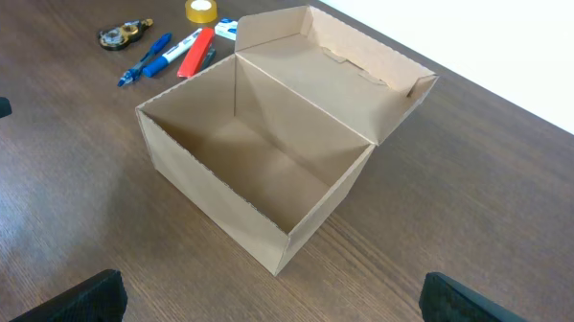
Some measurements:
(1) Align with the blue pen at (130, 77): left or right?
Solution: left
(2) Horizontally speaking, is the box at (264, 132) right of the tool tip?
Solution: no
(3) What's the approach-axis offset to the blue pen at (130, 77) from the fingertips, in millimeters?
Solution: around 395 millimeters
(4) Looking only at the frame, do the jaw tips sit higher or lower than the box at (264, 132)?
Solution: lower
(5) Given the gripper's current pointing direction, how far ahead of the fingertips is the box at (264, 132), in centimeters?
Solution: around 32.5 centimeters
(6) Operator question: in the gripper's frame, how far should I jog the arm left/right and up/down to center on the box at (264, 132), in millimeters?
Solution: left by 15 millimeters, down by 53 millimeters
